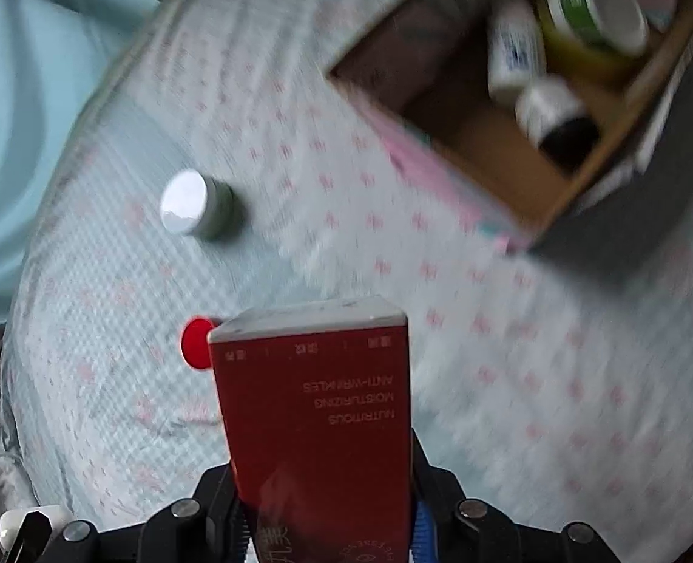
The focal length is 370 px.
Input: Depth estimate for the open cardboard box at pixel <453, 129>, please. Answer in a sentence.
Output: I'd estimate 284 mm.
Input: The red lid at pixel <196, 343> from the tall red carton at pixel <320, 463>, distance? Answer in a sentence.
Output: They're about 299 mm apart.
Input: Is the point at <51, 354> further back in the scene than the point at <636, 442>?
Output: yep
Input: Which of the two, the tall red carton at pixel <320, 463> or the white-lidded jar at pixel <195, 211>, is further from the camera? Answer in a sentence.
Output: It's the white-lidded jar.
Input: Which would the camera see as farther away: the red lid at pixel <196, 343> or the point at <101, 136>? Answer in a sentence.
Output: The point at <101, 136> is further away.
